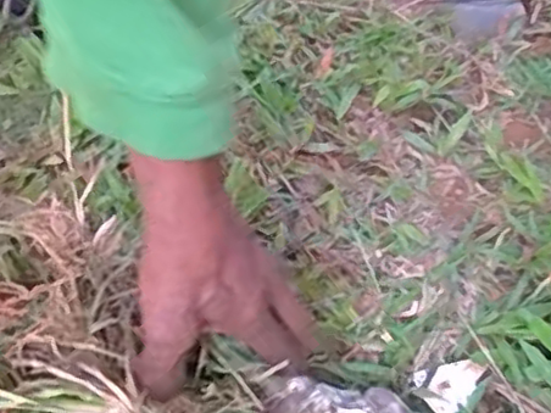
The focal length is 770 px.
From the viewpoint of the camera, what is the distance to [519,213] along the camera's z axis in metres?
0.57

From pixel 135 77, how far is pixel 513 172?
349mm

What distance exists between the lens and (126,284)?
44.1 cm

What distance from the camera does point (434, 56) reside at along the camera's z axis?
652 millimetres

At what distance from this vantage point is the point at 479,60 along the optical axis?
65.5cm

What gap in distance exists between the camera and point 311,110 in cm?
63.9

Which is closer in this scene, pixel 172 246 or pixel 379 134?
pixel 172 246

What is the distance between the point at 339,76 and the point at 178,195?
31.3 cm

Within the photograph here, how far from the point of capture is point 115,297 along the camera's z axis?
0.44m

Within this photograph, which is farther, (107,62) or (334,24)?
(334,24)

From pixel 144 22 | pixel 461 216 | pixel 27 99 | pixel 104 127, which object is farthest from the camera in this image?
pixel 27 99

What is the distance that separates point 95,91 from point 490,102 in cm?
38.2

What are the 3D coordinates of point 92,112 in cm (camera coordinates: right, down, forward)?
(-8.5, -4.4, 36.3)

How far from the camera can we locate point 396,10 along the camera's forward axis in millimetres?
685

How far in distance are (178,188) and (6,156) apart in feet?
0.97

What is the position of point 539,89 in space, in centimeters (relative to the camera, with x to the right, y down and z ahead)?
(22.1, -9.8, 62.9)

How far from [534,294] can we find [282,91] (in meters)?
0.27

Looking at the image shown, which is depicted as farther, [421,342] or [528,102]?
[528,102]

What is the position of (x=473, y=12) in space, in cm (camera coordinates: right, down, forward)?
(17.5, -17.1, 66.5)

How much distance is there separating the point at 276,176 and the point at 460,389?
0.22 meters

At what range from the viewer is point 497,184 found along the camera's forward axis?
1.925ft

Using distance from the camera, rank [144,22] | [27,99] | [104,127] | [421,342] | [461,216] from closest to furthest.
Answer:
[144,22] → [104,127] → [421,342] → [461,216] → [27,99]

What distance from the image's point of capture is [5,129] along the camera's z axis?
634 millimetres
